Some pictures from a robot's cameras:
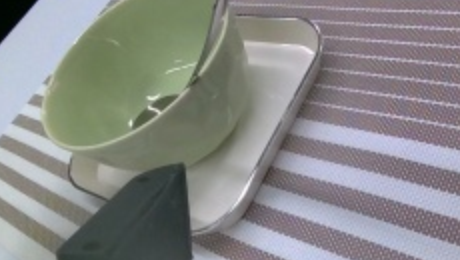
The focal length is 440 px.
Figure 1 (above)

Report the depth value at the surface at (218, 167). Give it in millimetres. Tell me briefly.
262mm.
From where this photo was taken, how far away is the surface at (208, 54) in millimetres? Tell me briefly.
222mm.
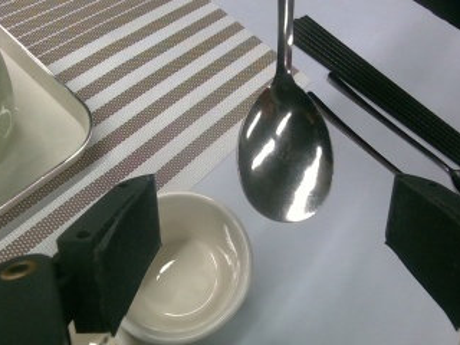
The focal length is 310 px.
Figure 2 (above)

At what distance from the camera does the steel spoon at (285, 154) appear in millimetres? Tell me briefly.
About 108mm from the camera.
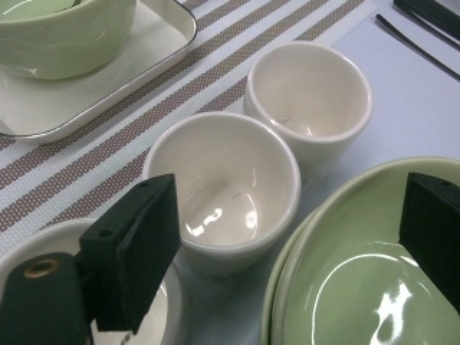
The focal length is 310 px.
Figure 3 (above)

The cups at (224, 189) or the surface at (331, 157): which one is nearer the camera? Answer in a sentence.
The surface at (331, 157) is in front.
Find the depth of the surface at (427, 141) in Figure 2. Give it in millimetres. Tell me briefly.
Maybe 263mm.
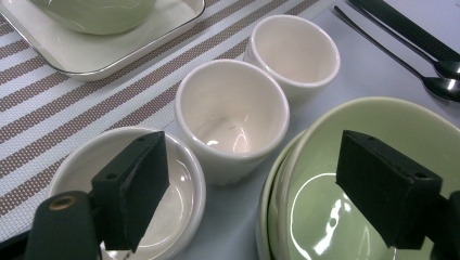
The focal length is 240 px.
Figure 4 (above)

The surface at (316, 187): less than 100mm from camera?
No.
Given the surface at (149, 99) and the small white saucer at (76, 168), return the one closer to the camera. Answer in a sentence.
The small white saucer at (76, 168) is nearer.
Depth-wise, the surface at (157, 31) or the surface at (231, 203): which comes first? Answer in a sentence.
The closer one is the surface at (231, 203).
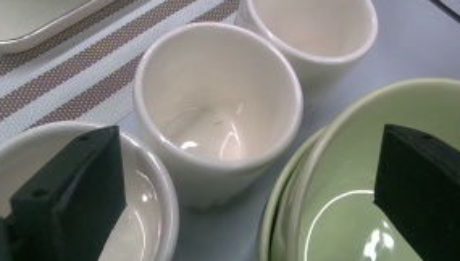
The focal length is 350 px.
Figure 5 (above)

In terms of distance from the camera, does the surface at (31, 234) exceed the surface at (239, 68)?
No.
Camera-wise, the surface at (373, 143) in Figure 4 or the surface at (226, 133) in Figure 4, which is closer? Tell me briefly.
The surface at (373, 143) in Figure 4, it seems.
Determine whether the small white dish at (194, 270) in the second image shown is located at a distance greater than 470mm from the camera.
No.
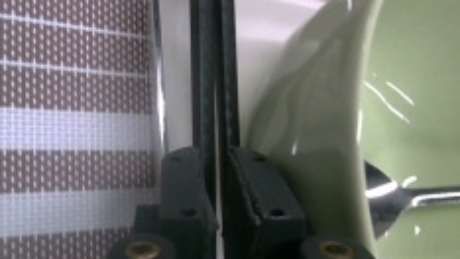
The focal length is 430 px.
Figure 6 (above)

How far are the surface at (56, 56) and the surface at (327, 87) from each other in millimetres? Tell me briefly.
Roughly 73mm in a straight line.
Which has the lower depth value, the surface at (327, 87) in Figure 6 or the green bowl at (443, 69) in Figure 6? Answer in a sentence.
I'd say the surface at (327, 87) in Figure 6.
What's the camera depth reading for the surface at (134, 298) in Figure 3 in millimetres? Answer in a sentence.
It's 70mm away.
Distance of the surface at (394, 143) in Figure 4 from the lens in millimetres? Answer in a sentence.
Its depth is about 136mm.
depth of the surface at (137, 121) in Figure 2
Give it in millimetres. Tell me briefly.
235mm or so.
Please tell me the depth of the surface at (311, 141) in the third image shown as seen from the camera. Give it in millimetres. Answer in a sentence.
It's about 135mm away.
